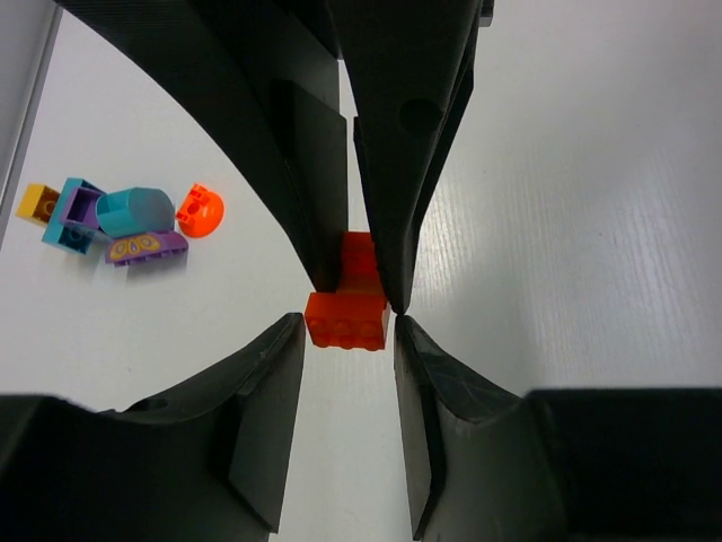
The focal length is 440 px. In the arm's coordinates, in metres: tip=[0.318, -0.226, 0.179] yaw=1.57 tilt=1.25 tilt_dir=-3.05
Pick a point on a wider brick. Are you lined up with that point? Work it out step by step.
Wider brick: pixel (348, 320)
Where the gripper would land, going straight down: (346, 325)
Offset right in the image ≈ 0.005 m
Offset up in the image ≈ -0.002 m
Image right, in the arm's axes = (cos(yaw), sin(yaw)) = (cos(1.57), sin(1.57)) = (0.001, 1.000)
Image up, in the arm's axes = (-sin(yaw), cos(yaw)) = (-1.000, 0.001)
Move = offset right × image right + offset up × image up = 0.005 × (0.001, 1.000) + (-0.002) × (-1.000, 0.001) = (0.002, 0.005) m
New position = tip + move = (0.318, -0.226) + (0.002, 0.005) = (0.320, -0.221) m
Length of the move = √(0.002² + 0.005²) = 0.005 m
Lined up (within 0.02 m)? 0.005 < 0.02, so yes
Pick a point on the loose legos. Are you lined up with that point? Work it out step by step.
Loose legos: pixel (124, 220)
Where the gripper would land, going straight down: (346, 325)
Offset right in the image ≈ -0.227 m
Offset up in the image ≈ 0.130 m
Image right, in the arm's axes = (cos(yaw), sin(yaw)) = (cos(1.57), sin(1.57)) = (0.001, 1.000)
Image up, in the arm's axes = (-sin(yaw), cos(yaw)) = (-1.000, 0.001)
Move = offset right × image right + offset up × image up = -0.227 × (0.001, 1.000) + 0.130 × (-1.000, 0.001) = (-0.130, -0.227) m
New position = tip + move = (0.318, -0.226) + (-0.130, -0.227) = (0.188, -0.453) m
Length of the move = √((-0.130)² + (-0.227)²) = 0.262 m
Lined up (within 0.02 m)? 0.262 ≥ 0.02, so no
